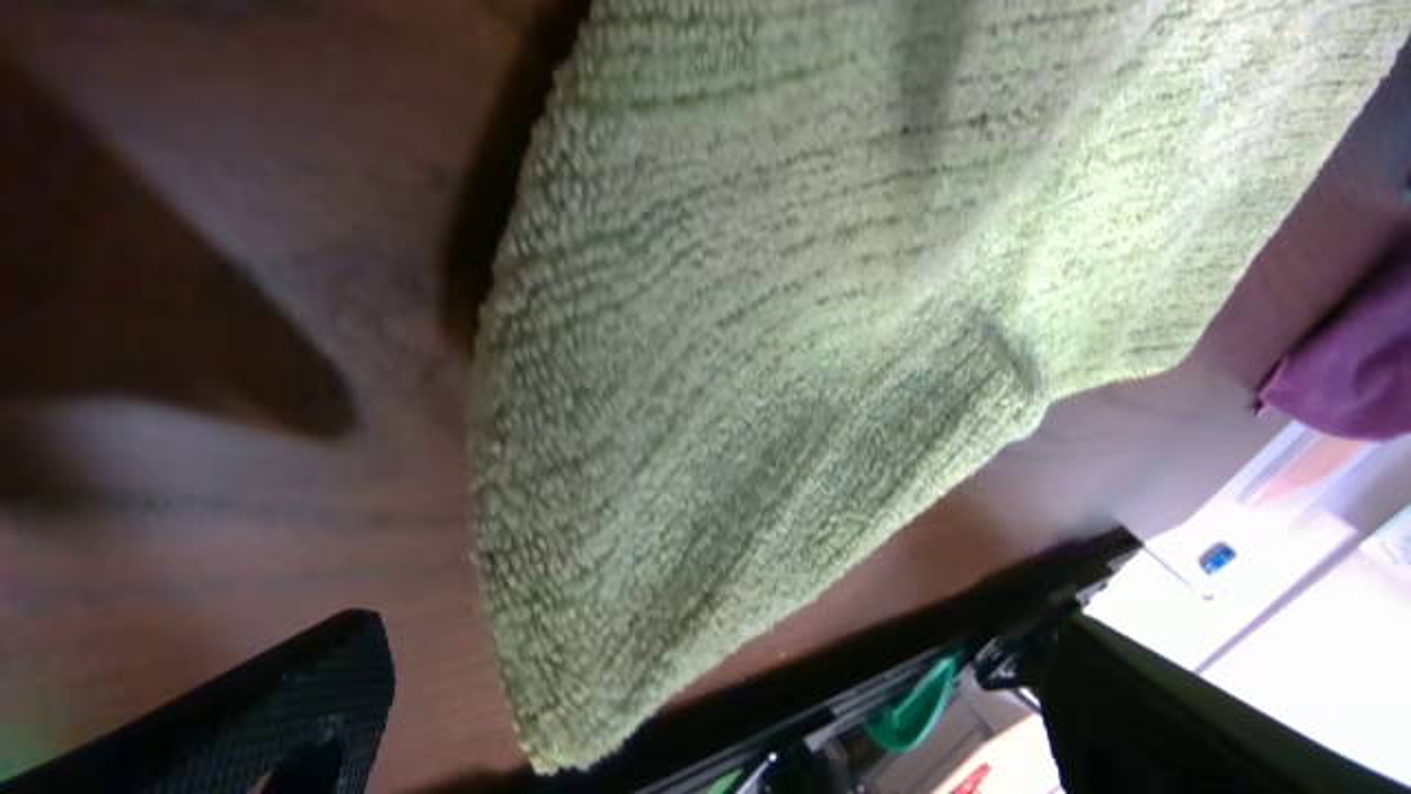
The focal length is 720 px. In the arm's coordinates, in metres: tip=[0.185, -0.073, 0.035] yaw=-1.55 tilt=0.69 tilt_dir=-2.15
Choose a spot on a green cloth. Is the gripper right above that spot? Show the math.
Green cloth: at (898, 217)
Spot straight below the gripper: (630, 544)
Error right in the image ≈ 0.066 m
Error up in the image ≈ 0.024 m
Image right, in the arm's axes = (cos(yaw), sin(yaw)) = (cos(-1.55), sin(-1.55)) = (0.021, -1.000)
Image up, in the arm's axes = (-sin(yaw), cos(yaw)) = (1.000, 0.021)
Move = error right × image right + error up × image up = 0.066 × (0.021, -1.000) + 0.024 × (1.000, 0.021) = (0.025, -0.065) m
New position = tip + move = (0.185, -0.073) + (0.025, -0.065) = (0.210, -0.138) m
Length of the move = √(0.025² + (-0.065)²) = 0.070 m
Lined up (within 0.02 m)? 0.070 ≥ 0.02, so no
